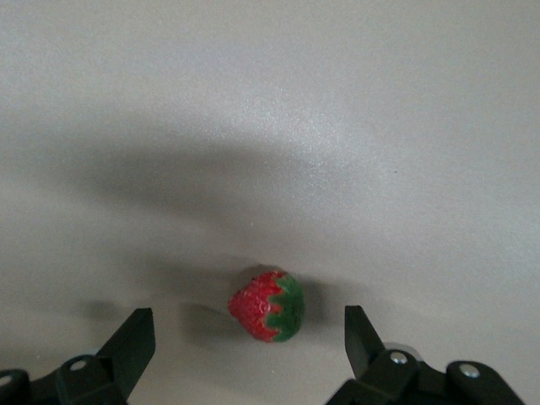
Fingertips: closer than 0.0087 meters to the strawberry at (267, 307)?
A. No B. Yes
A
